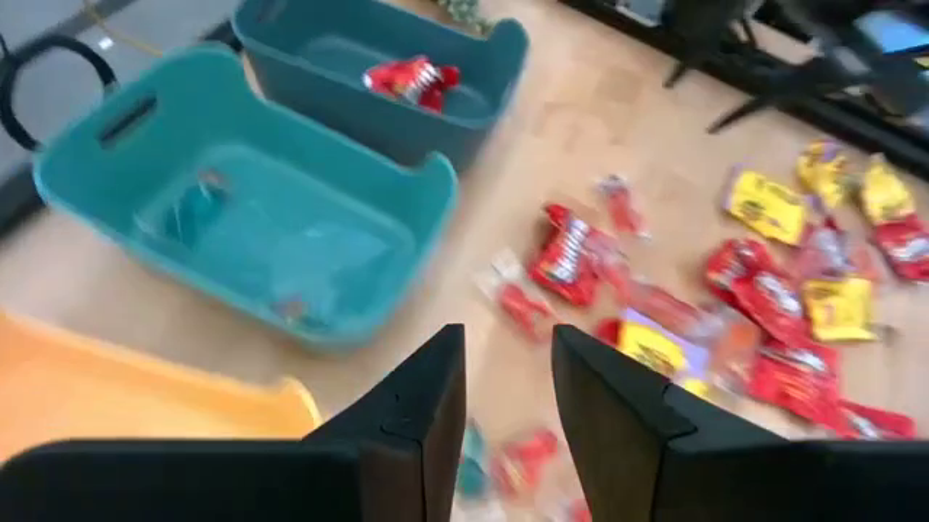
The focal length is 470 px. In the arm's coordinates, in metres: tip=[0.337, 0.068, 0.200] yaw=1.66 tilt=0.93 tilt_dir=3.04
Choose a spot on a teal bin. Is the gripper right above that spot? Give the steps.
Teal bin: at (250, 202)
Spot straight below the gripper: (401, 474)
Offset right in the picture: about -0.124 m
Offset up in the picture: about 0.175 m
Picture right, in the arm's axes = (cos(yaw), sin(yaw)) = (cos(1.66), sin(1.66)) = (-0.089, 0.996)
Picture up, in the arm's axes = (-sin(yaw), cos(yaw)) = (-0.996, -0.089)
Move = offset right * picture right + offset up * picture up = -0.124 * (-0.089, 0.996) + 0.175 * (-0.996, -0.089) = (-0.163, -0.139) m
New position = tip + move = (0.337, 0.068) + (-0.163, -0.139) = (0.174, -0.071) m
Length of the move = sqrt((-0.163)^2 + (-0.139)^2) = 0.214 m
Lined up (within 0.02 m)? 0.214 >= 0.02, so no
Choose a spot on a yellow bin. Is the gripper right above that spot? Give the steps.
Yellow bin: at (84, 390)
Spot straight below the gripper: (401, 474)
Offset right in the picture: about -0.179 m
Offset up in the picture: about 0.035 m
Picture right, in the arm's axes = (cos(yaw), sin(yaw)) = (cos(1.66), sin(1.66)) = (-0.089, 0.996)
Picture up, in the arm's axes = (-sin(yaw), cos(yaw)) = (-0.996, -0.089)
Move = offset right * picture right + offset up * picture up = -0.179 * (-0.089, 0.996) + 0.035 * (-0.996, -0.089) = (-0.019, -0.181) m
New position = tip + move = (0.337, 0.068) + (-0.019, -0.181) = (0.318, -0.113) m
Length of the move = sqrt((-0.019)^2 + (-0.181)^2) = 0.182 m
Lined up (within 0.02 m)? 0.182 >= 0.02, so no
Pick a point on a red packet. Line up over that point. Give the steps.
Red packet: at (876, 425)
Spot straight below the gripper: (401, 474)
Offset right in the picture: about 0.369 m
Offset up in the picture: about 0.046 m
Picture right, in the arm's axes = (cos(yaw), sin(yaw)) = (cos(1.66), sin(1.66)) = (-0.089, 0.996)
Picture up, in the arm's axes = (-sin(yaw), cos(yaw)) = (-0.996, -0.089)
Move = offset right * picture right + offset up * picture up = 0.369 * (-0.089, 0.996) + 0.046 * (-0.996, -0.089) = (-0.079, 0.363) m
New position = tip + move = (0.337, 0.068) + (-0.079, 0.363) = (0.258, 0.431) m
Length of the move = sqrt((-0.079)^2 + 0.363^2) = 0.371 m
Lined up already (within 0.02 m)? 0.371 >= 0.02, so no
